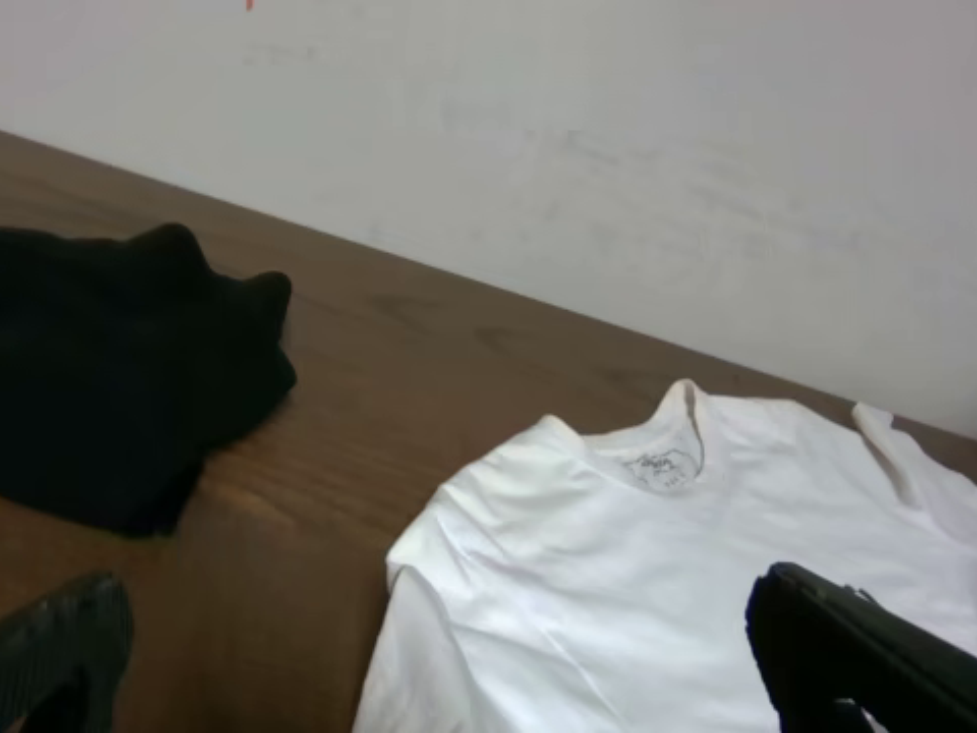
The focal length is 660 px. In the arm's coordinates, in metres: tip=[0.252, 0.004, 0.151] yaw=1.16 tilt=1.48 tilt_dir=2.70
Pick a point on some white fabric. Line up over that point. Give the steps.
White fabric: at (581, 558)
Spot straight below the gripper: below the image
Offset right in the image ≈ 0.130 m
Offset up in the image ≈ 0.182 m
Image right, in the arm's axes = (cos(yaw), sin(yaw)) = (cos(1.16), sin(1.16)) = (0.399, 0.917)
Image up, in the arm's axes = (-sin(yaw), cos(yaw)) = (-0.917, 0.399)
Move = offset right * image right + offset up * image up = 0.130 * (0.399, 0.917) + 0.182 * (-0.917, 0.399) = (-0.115, 0.192) m
Goal = tip + move = (0.252, 0.004) + (-0.115, 0.192) = (0.137, 0.196) m
Length of the move = sqrt((-0.115)^2 + 0.192^2) = 0.224 m
Lined up before the move (within 0.02 m)? 0.224 >= 0.02, so no
